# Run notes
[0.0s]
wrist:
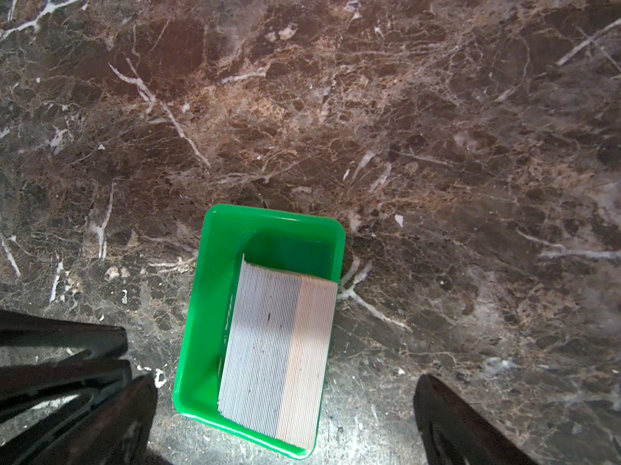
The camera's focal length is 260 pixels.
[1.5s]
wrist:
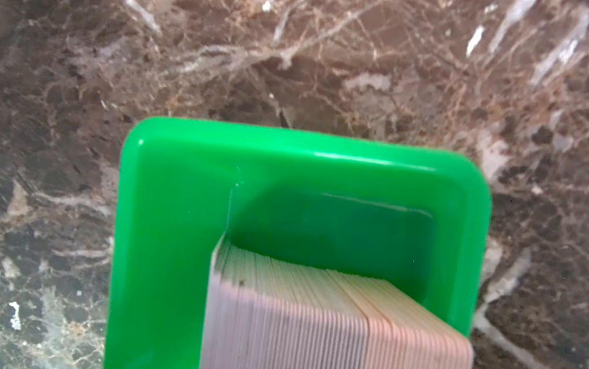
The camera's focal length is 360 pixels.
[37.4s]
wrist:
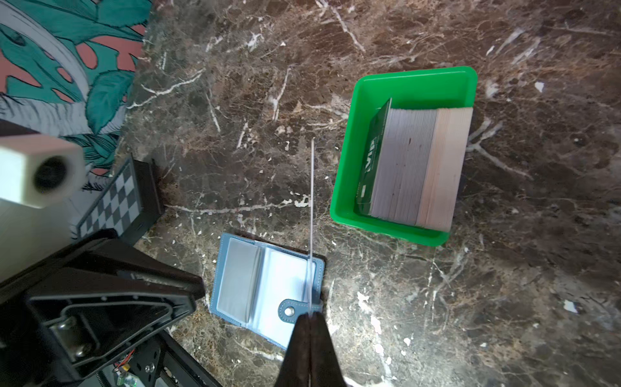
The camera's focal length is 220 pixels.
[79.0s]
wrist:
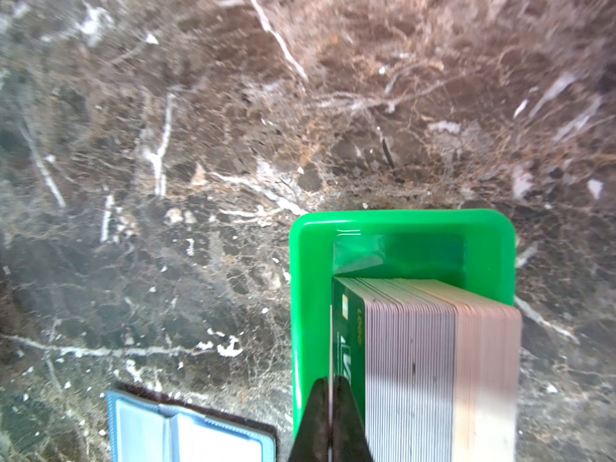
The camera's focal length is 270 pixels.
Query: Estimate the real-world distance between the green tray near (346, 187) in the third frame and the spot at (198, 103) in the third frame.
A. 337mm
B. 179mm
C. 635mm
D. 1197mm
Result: A. 337mm
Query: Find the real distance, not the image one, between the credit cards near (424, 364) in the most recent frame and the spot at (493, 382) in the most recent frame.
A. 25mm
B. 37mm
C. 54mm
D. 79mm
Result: A. 25mm
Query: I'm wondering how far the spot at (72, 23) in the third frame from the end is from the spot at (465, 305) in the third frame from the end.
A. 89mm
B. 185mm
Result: B. 185mm
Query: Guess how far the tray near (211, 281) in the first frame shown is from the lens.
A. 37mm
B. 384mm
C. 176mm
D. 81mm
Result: C. 176mm
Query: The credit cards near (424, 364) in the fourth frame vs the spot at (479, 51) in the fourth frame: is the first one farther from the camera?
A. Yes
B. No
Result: B. No
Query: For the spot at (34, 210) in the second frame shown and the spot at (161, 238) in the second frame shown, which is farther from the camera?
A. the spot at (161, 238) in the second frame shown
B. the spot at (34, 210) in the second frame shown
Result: B. the spot at (34, 210) in the second frame shown
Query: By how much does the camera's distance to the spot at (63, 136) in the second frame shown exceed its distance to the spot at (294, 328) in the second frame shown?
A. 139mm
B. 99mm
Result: B. 99mm
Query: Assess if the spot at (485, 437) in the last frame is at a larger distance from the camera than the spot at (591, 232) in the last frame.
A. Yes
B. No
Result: B. No
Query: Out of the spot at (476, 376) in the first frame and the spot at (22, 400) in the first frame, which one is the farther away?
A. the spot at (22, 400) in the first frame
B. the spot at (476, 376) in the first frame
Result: B. the spot at (476, 376) in the first frame
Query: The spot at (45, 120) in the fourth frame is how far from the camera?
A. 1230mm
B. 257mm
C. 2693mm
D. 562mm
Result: B. 257mm
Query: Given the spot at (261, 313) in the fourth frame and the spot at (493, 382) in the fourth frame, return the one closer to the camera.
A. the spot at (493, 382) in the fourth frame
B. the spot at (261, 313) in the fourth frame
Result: A. the spot at (493, 382) in the fourth frame
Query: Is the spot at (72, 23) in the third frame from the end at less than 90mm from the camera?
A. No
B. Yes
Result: A. No
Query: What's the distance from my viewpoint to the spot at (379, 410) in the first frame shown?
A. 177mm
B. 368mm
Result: A. 177mm
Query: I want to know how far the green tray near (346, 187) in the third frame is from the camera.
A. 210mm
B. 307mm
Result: A. 210mm
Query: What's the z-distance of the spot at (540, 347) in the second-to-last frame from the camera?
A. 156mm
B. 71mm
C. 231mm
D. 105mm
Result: A. 156mm
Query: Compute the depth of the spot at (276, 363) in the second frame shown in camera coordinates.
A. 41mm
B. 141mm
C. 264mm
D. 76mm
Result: D. 76mm
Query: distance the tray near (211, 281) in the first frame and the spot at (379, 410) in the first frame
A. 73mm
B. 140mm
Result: B. 140mm
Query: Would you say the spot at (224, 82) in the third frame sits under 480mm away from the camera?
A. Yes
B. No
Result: A. Yes
